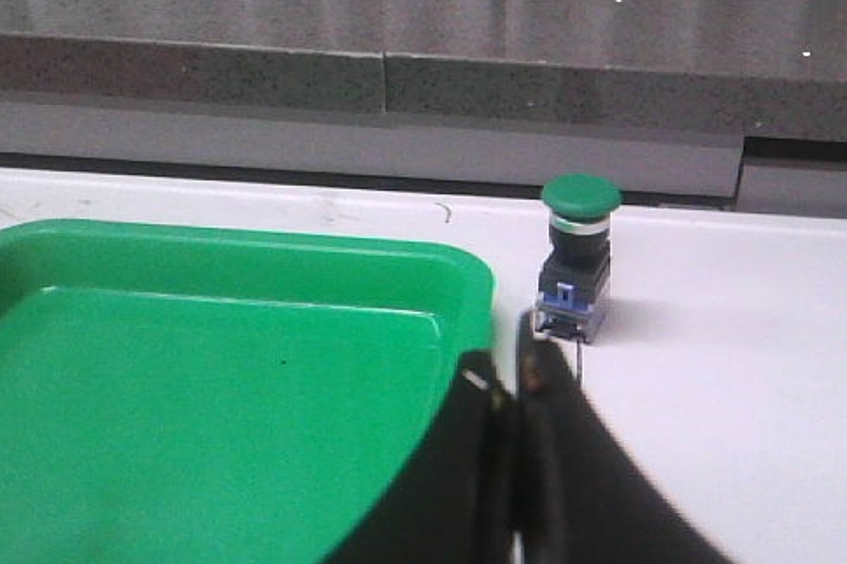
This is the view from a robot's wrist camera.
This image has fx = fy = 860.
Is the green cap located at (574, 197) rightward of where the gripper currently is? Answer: yes
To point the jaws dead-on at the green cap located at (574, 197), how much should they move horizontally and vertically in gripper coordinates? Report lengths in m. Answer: right: 0.032 m; down: 0.080 m
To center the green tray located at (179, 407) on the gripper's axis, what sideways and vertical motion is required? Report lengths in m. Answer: left: 0.139 m; down: 0.151 m
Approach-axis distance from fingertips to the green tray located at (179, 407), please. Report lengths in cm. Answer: 21.3 cm
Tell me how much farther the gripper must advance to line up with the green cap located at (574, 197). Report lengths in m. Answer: 0.278 m
